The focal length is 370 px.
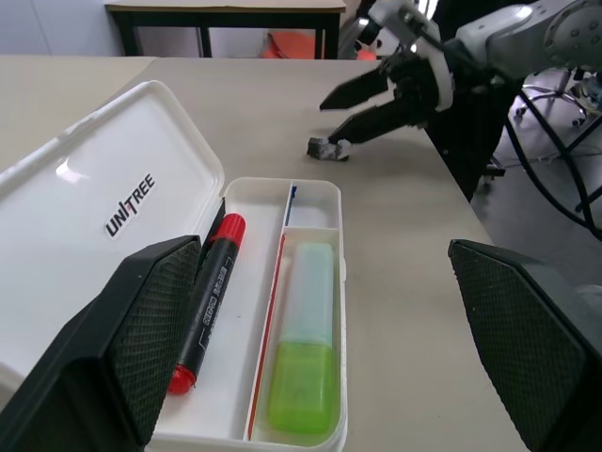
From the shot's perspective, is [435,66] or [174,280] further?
[435,66]

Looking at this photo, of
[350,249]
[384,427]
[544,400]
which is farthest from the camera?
[350,249]

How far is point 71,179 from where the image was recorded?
0.154 metres

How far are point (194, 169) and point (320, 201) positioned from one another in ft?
0.294

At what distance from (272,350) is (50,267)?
0.095 m

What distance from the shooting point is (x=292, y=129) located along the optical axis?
0.390m

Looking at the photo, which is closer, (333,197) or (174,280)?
(174,280)

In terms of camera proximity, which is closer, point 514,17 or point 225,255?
point 225,255

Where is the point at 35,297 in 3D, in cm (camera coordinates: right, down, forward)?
(-8.8, 2.3, 12.5)

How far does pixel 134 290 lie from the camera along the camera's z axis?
0.218 ft

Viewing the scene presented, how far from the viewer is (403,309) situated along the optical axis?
0.193 meters

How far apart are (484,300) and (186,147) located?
0.670 ft

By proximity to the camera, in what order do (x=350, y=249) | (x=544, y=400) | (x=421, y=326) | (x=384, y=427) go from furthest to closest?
1. (x=350, y=249)
2. (x=421, y=326)
3. (x=384, y=427)
4. (x=544, y=400)

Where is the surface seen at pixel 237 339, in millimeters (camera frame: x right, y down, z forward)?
(-29, 53, 179)

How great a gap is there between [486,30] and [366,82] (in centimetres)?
10.7

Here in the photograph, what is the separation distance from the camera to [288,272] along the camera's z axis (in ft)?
0.691

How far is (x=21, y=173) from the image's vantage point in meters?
0.133

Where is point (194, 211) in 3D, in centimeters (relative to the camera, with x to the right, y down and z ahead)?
(-6.3, -1.0, 22.6)

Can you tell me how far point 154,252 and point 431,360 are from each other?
0.445ft

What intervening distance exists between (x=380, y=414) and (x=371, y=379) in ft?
0.055

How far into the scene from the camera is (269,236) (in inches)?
9.50

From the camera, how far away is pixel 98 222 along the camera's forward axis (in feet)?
0.523

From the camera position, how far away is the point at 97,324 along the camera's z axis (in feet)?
0.198
